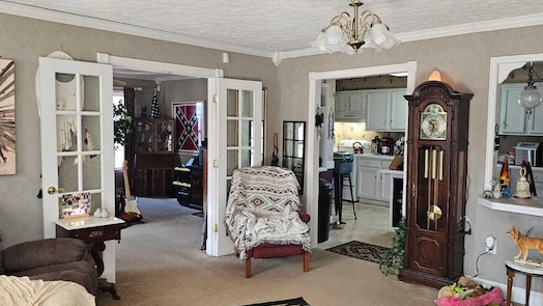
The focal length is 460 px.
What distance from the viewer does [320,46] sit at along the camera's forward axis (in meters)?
2.76

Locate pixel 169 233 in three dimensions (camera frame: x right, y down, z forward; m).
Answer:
(-1.40, 1.11, 6.35)

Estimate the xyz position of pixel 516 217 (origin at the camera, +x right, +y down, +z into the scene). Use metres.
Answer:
(2.18, 0.57, 4.00)

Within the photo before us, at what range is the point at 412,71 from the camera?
4626mm

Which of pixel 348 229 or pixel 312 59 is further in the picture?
pixel 348 229

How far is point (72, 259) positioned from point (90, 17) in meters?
2.14

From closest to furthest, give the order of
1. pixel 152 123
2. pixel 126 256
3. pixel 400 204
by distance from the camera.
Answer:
pixel 126 256, pixel 400 204, pixel 152 123

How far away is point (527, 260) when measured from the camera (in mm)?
3737

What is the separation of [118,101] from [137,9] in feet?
18.9

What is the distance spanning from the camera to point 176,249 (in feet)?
18.3

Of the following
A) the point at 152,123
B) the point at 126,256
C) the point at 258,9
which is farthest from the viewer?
the point at 152,123

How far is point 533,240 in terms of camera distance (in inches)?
144

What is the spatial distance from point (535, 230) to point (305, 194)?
8.60 ft

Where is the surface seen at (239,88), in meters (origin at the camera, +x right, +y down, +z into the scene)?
(-0.37, -0.75, 5.44)

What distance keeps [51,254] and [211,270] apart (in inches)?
69.6

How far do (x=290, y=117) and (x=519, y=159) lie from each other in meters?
3.54

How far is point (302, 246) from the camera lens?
15.4 ft

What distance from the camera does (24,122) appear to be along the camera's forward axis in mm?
3880

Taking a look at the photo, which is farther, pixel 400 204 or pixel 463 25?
pixel 400 204

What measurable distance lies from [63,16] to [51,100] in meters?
0.75

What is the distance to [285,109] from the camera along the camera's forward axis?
233 inches

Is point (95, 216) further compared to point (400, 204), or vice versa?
point (400, 204)

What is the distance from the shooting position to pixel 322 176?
675 centimetres
